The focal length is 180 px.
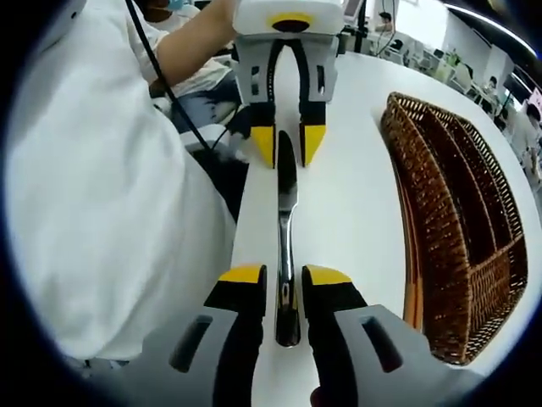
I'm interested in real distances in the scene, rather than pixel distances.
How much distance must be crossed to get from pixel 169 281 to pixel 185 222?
0.054 m

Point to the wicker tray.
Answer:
[457, 220]

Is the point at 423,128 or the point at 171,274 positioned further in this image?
the point at 423,128

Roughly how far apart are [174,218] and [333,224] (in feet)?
0.456

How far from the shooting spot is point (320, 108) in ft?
0.477

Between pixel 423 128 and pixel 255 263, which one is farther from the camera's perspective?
pixel 423 128

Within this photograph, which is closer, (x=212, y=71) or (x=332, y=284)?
(x=332, y=284)

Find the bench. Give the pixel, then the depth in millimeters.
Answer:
(347, 195), 174 millimeters

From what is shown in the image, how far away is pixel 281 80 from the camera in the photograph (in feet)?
1.054

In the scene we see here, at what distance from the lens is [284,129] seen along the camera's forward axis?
229mm

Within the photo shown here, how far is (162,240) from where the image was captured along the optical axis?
0.113m

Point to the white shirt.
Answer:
(102, 195)

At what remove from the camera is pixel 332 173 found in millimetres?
189

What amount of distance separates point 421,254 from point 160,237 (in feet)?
0.762

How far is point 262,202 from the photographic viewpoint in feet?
0.558

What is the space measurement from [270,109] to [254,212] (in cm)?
9.4

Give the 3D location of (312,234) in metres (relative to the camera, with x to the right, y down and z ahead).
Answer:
(0.030, 0.036, 0.153)

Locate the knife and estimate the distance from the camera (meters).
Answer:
(286, 213), 0.163 meters

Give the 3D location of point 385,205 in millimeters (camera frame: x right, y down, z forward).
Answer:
(115, 13, 168)

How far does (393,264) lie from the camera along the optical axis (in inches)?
5.29

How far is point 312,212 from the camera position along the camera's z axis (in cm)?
16.4
